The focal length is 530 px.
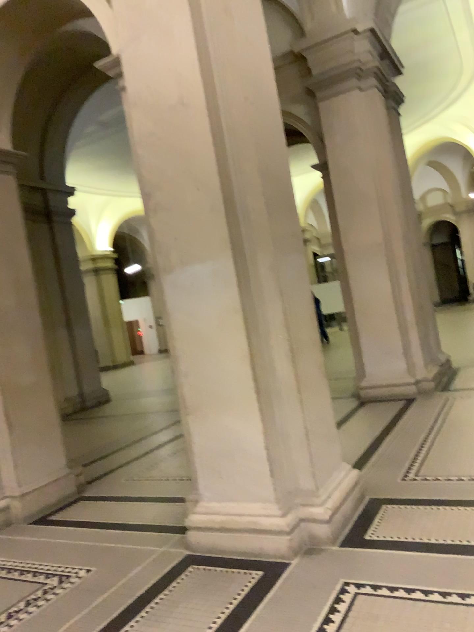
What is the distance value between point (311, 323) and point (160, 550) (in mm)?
1747

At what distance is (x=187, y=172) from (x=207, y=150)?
0.19m

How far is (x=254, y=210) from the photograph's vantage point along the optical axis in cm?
319

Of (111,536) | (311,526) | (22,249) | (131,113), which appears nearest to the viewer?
(311,526)

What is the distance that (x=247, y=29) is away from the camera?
3236mm

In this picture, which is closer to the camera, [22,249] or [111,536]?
[111,536]

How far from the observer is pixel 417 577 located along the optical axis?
8.37 ft

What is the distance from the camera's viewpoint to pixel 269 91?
11.3 feet

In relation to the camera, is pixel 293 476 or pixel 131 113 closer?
pixel 293 476

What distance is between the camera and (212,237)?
3145 millimetres

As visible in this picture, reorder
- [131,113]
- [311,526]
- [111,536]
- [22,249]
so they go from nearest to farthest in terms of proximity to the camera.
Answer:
1. [311,526]
2. [131,113]
3. [111,536]
4. [22,249]

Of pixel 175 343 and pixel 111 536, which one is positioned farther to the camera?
pixel 111 536

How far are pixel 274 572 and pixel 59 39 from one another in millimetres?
4633

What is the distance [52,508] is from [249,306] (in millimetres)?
2755

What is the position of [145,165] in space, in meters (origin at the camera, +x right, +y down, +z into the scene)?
(-0.57, -0.90, 3.31)

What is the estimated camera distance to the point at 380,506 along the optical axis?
11.2 ft

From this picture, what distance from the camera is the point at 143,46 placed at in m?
3.31

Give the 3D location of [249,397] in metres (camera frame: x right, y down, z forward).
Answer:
(0.08, 0.52, 3.12)

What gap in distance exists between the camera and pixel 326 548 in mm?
3006

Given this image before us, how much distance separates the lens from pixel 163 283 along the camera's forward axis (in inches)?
137

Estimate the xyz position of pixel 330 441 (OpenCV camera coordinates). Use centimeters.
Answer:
(60, 83, 330)

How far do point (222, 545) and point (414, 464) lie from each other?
66.7 inches

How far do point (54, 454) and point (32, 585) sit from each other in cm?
162
